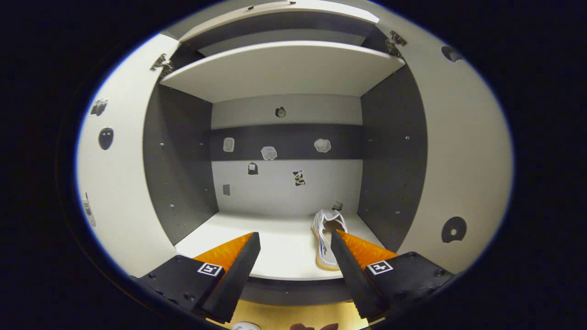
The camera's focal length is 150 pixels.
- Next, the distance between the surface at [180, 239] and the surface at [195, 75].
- Roughly 43.4 centimeters.
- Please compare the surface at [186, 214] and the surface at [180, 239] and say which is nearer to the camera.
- The surface at [180, 239].
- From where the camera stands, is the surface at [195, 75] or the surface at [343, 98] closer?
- The surface at [195, 75].
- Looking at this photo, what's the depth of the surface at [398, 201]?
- Roughly 23.0 centimeters.
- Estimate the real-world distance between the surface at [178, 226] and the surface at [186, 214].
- Roughly 5.1 centimeters.
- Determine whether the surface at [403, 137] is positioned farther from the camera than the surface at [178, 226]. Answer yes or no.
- No.
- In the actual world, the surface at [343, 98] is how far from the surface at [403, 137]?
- Roughly 26.1 centimeters.
